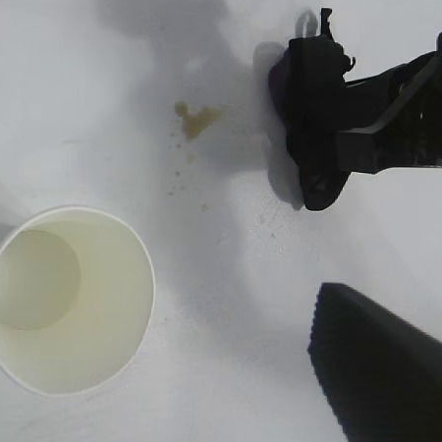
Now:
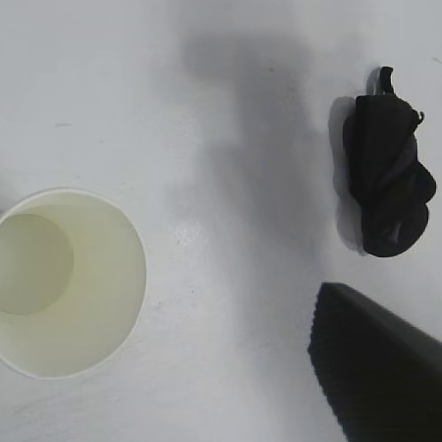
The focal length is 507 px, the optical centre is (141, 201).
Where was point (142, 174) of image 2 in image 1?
[149, 190]
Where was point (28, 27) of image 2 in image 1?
[38, 47]
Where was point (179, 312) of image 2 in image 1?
[185, 328]
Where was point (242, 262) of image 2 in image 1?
[248, 278]
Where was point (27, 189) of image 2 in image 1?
[35, 205]
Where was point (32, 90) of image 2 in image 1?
[41, 108]
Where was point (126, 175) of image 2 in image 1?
[133, 191]
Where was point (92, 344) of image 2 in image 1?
[100, 360]
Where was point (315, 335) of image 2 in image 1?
on the gripper
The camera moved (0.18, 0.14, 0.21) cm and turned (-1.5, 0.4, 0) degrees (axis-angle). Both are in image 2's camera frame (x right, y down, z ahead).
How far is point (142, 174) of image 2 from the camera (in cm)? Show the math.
Same point in image 1: (149, 190)
Lens distortion: small
With the camera's turn undone = (149, 190) rotated by (1.5, -0.4, 0) degrees = (145, 177)
Shift in x = 145 - 142 = 3 px, too small to triangulate
Depth by eye ≈ 27.9 cm
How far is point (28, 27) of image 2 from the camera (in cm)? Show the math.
Same point in image 1: (38, 47)
Lens distortion: small
With the camera's turn undone = (38, 47) rotated by (1.5, -0.4, 0) degrees = (33, 32)
Shift in x = 33 - 28 = 5 px, too small to triangulate
Depth by eye ≈ 25.4 cm
